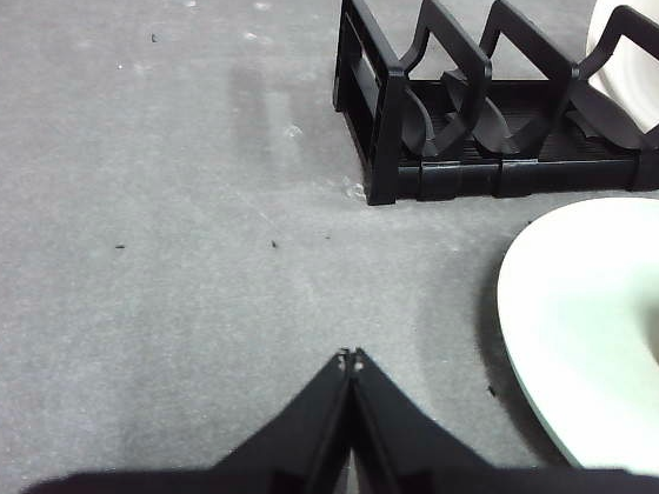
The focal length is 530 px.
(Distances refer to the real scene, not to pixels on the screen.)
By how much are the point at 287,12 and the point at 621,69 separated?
11.53 inches

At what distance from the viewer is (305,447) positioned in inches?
3.29

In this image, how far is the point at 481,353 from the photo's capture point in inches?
9.05

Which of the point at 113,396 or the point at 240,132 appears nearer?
the point at 113,396

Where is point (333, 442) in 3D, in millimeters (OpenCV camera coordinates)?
(1, 36, 96)

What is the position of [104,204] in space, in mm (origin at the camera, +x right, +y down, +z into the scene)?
(-117, -22, 284)

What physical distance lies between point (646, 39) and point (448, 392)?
0.921 ft

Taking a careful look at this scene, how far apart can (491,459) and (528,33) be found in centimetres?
24.7

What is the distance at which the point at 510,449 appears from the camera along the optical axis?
0.648ft

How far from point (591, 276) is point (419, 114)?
13.9 centimetres

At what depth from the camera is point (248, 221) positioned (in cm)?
28.2

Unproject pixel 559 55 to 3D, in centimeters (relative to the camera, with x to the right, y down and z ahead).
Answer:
(12.4, -10.3, 28.7)

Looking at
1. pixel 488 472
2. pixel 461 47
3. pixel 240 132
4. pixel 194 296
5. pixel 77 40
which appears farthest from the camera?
pixel 77 40

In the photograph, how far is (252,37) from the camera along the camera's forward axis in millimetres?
458

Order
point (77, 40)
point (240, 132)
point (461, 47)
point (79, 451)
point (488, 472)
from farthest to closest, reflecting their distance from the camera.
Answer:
point (77, 40)
point (240, 132)
point (461, 47)
point (79, 451)
point (488, 472)

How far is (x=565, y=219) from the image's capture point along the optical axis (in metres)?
0.27

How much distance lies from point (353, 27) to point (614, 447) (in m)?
0.26

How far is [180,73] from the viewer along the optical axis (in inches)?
15.65

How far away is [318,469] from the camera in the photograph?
0.08m

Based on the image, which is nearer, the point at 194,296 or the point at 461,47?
the point at 194,296

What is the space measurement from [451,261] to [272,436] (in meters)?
0.20

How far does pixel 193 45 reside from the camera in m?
0.44

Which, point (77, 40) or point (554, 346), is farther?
point (77, 40)
